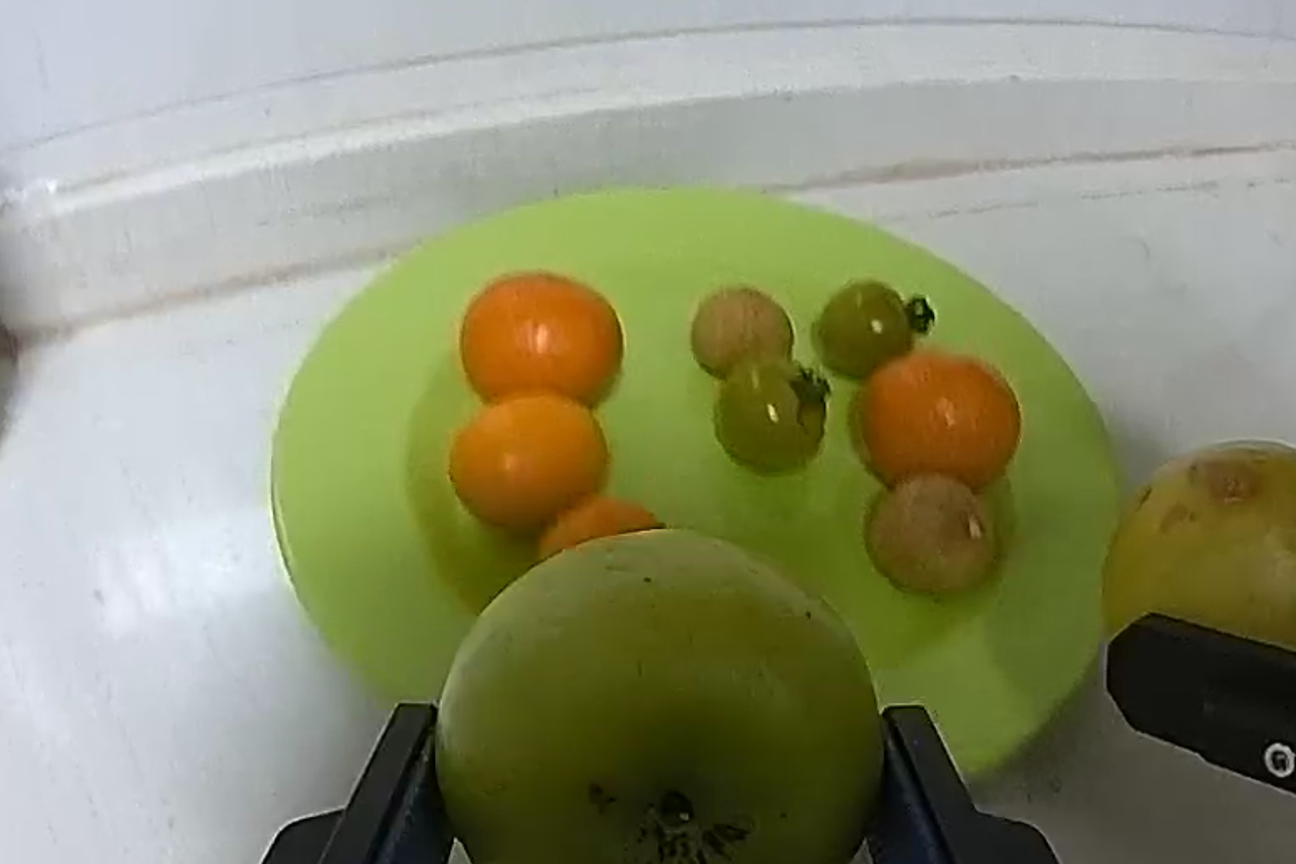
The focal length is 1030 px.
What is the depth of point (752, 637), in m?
0.101
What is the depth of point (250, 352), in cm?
30.2
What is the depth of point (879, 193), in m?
0.391
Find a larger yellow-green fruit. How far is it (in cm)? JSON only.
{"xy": [655, 724], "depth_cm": 9.6}
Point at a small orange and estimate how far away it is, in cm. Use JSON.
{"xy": [534, 332], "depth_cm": 25.8}
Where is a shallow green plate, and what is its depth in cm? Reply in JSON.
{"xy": [385, 558], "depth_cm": 23.1}
